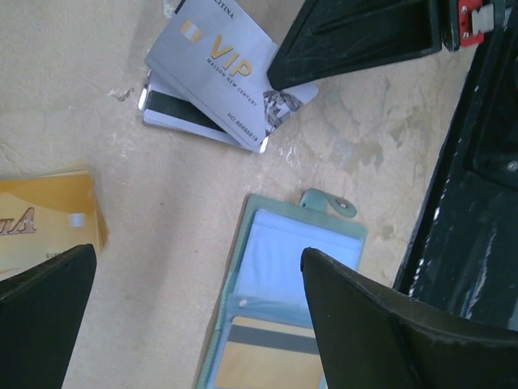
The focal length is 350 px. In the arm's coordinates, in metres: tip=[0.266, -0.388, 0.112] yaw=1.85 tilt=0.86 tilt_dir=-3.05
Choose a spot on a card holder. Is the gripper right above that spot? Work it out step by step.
Card holder: pixel (256, 356)
Spot straight below the gripper: (173, 232)
Offset right in the image ≈ 0.060 m
Offset up in the image ≈ -0.091 m
Image right, in the arm's axes = (cos(yaw), sin(yaw)) = (cos(1.85), sin(1.85)) = (-0.276, 0.961)
Image up, in the arm's axes = (-sin(yaw), cos(yaw)) = (-0.961, -0.276)
Move = offset right * image right + offset up * image up = 0.060 * (-0.276, 0.961) + (-0.091) * (-0.961, -0.276) = (0.071, 0.083) m
Goal = tip + move = (0.266, -0.388) + (0.071, 0.083) = (0.337, -0.305) m
Distance to move = sqrt(0.071^2 + 0.083^2) = 0.109 m
Lined up (within 0.02 m)? 0.109 >= 0.02, so no
